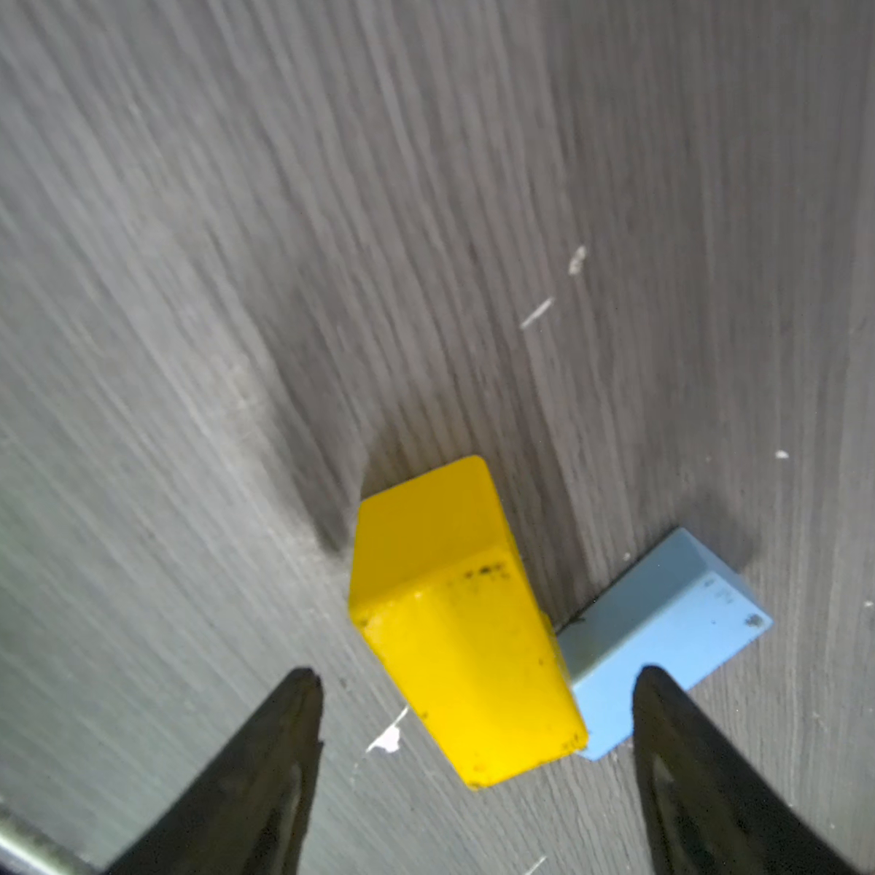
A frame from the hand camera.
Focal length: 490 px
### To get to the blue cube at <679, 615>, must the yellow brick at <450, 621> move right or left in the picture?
Right.

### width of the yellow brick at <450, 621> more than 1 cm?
Yes.

